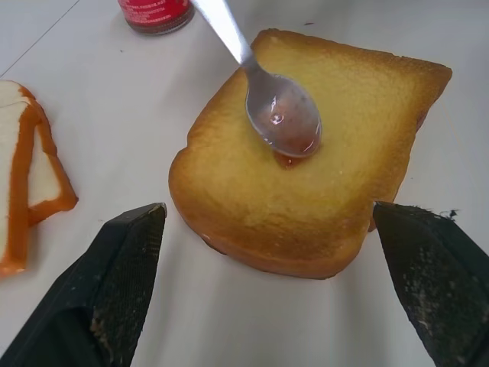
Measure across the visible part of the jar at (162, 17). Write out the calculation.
Actual size ≈ 5.3 cm
Edges: (124, 17), (192, 17)
Size in pixels = 192 − 124 = 68 px
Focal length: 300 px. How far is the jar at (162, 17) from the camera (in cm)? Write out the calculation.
Distance from the camera = focal length × actual size ÷ size in pixels = 300 × 5.3 ÷ 68 = 23.4 cm
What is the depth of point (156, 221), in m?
0.095
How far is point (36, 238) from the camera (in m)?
0.168
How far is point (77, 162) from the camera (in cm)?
19.2
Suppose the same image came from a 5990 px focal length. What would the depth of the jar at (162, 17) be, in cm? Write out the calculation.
Distance from the camera = focal length × actual size ÷ size in pixels = 5990 × 5.3 ÷ 68 = 466.9 cm
